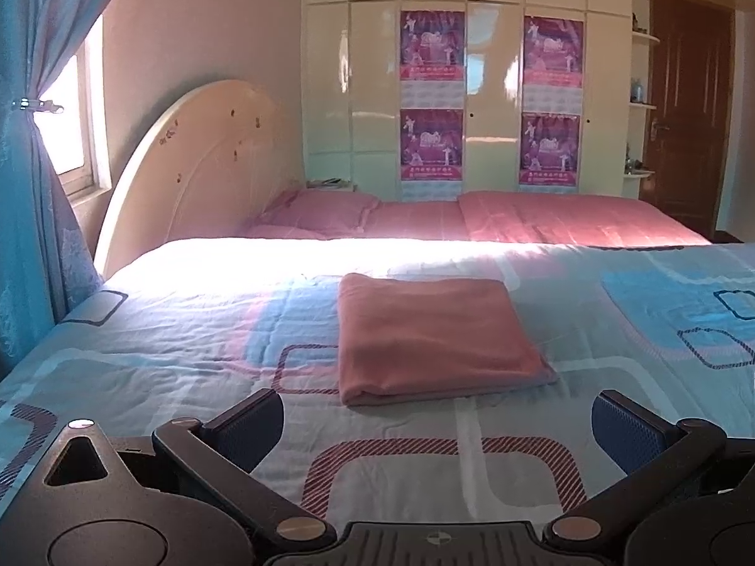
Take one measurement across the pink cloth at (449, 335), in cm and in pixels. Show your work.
Physical span ≈ 25.1 cm
Endpoints: (338, 340), (525, 332)
Apparent span = sqrt((525 - 338)^2 + (340 - 332)^2) = 187 px
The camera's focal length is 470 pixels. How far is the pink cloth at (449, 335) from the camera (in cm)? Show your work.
Distance from the camera = focal length * physical span / apparent span = 470 * 25.1 / 187 = 63.1 cm
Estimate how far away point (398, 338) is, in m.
0.589
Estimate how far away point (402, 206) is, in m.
2.365
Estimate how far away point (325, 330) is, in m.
0.677
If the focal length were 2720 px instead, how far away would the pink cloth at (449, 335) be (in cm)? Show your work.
Distance from the camera = focal length * physical span / apparent span = 2720 * 25.1 / 187 = 365.1 cm
